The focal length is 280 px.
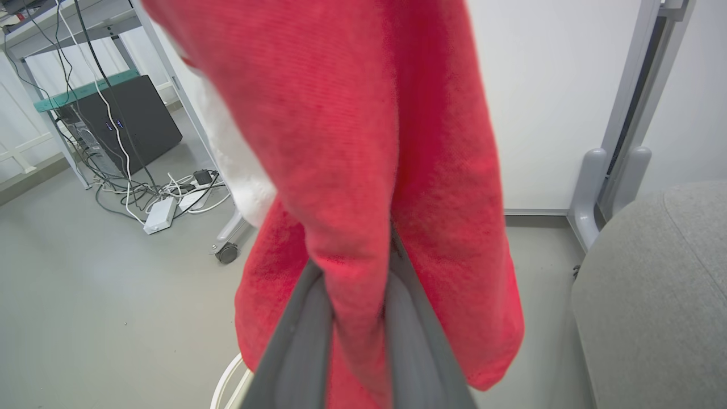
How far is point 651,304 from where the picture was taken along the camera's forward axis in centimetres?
25.8

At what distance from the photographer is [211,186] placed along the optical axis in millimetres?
1252

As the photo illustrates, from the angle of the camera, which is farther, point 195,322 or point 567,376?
point 195,322

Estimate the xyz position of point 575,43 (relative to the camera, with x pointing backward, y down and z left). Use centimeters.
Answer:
(-45.8, -27.4, -36.9)

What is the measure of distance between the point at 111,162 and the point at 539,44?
6.262 feet

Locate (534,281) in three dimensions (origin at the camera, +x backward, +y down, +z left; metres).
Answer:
(-0.614, 0.177, -0.391)

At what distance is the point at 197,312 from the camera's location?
72.1 centimetres

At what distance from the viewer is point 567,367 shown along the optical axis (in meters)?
0.47

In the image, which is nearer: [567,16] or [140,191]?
[567,16]

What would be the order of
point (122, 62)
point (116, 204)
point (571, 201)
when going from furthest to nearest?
point (122, 62) > point (116, 204) > point (571, 201)

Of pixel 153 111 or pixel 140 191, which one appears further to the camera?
pixel 153 111

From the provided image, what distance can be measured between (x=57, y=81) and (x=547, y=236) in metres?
2.06

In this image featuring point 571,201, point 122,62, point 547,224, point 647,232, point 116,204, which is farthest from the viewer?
point 122,62

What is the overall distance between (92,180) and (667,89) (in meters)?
2.41

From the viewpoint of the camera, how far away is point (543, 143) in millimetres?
577

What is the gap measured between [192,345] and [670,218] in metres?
0.88

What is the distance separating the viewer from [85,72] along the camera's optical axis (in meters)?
1.31

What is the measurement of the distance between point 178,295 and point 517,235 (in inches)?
37.44

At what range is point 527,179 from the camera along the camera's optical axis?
63.5cm

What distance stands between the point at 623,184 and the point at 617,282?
1.300 ft

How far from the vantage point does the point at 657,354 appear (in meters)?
0.23

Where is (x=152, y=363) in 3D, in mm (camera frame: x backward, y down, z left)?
(-629, 377, 488)

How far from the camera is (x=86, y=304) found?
32.41 inches
